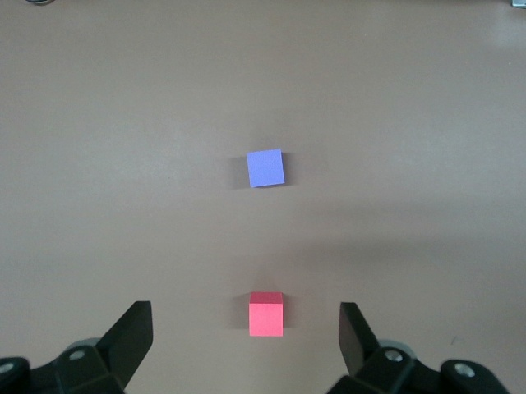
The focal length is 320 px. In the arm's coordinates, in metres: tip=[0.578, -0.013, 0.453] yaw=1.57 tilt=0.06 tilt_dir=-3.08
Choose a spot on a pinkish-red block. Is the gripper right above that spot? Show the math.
Pinkish-red block: pixel (265, 308)
Spot straight below the gripper: (261, 226)
Offset right in the picture: about 0.005 m
Offset up in the picture: about -0.143 m
Picture right, in the arm's axes = (cos(yaw), sin(yaw)) = (cos(1.57), sin(1.57)) = (0.001, 1.000)
Picture up, in the arm's axes = (-sin(yaw), cos(yaw)) = (-1.000, 0.001)
Move = offset right * picture right + offset up * picture up = 0.005 * (0.001, 1.000) + (-0.143) * (-1.000, 0.001) = (0.143, 0.005) m
Goal = tip + move = (0.578, -0.013) + (0.143, 0.005) = (0.721, -0.008) m
Length of the move = sqrt(0.143^2 + 0.005^2) = 0.143 m
Lined up (within 0.02 m)? 0.143 >= 0.02, so no
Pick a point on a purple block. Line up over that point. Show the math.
Purple block: pixel (265, 163)
Spot straight below the gripper: (261, 226)
Offset right in the picture: about 0.010 m
Offset up in the picture: about 0.117 m
Picture right, in the arm's axes = (cos(yaw), sin(yaw)) = (cos(1.57), sin(1.57)) = (0.001, 1.000)
Picture up, in the arm's axes = (-sin(yaw), cos(yaw)) = (-1.000, 0.001)
Move = offset right * picture right + offset up * picture up = 0.010 * (0.001, 1.000) + 0.117 * (-1.000, 0.001) = (-0.117, 0.010) m
Goal = tip + move = (0.578, -0.013) + (-0.117, 0.010) = (0.461, -0.003) m
Length of the move = sqrt((-0.117)^2 + 0.010^2) = 0.117 m
Lined up before moving (within 0.02 m)? 0.117 >= 0.02, so no
